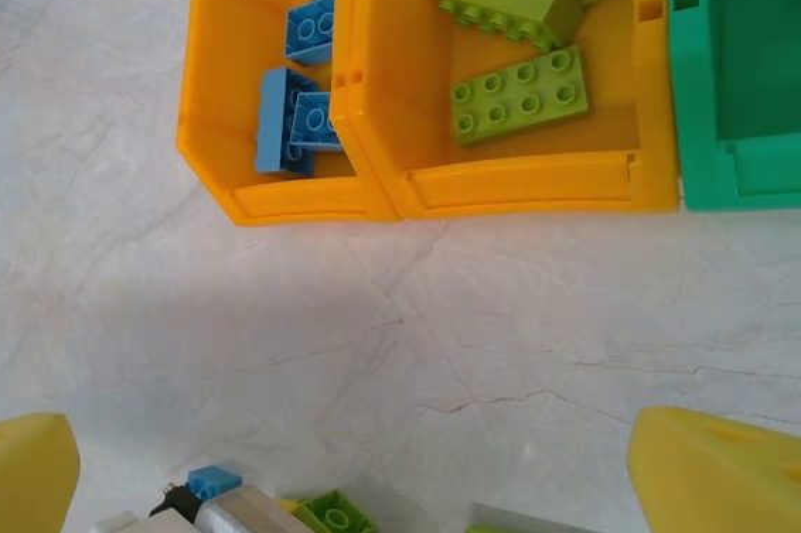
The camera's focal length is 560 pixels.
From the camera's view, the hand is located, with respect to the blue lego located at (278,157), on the right.
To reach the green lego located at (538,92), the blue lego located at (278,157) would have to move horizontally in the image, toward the right.
